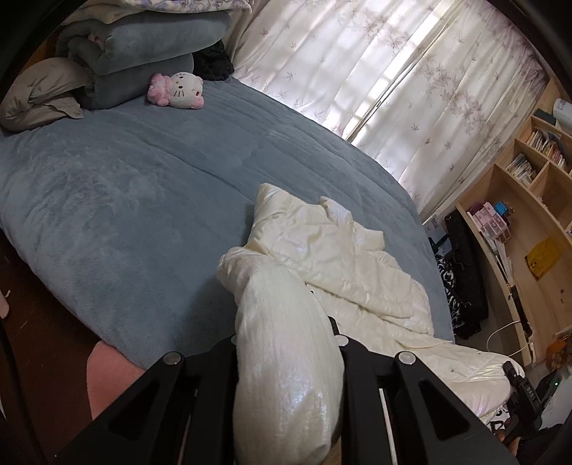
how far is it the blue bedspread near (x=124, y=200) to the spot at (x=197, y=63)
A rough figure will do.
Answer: 102 cm
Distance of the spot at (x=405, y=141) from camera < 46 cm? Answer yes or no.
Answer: no
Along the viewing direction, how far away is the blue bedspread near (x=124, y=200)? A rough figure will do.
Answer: 30 cm
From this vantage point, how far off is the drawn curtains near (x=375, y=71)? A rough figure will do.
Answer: 92 cm
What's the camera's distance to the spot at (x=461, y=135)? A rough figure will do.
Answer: 95 cm
